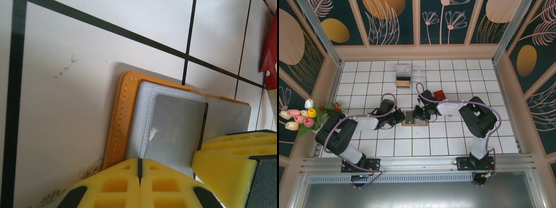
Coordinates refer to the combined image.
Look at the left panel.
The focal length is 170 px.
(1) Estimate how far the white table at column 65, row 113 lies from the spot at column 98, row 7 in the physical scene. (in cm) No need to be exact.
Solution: 5
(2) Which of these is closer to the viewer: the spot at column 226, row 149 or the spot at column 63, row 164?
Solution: spot at column 63, row 164
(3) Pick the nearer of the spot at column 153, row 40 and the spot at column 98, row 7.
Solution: spot at column 98, row 7
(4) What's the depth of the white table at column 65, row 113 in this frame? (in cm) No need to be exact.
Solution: 7
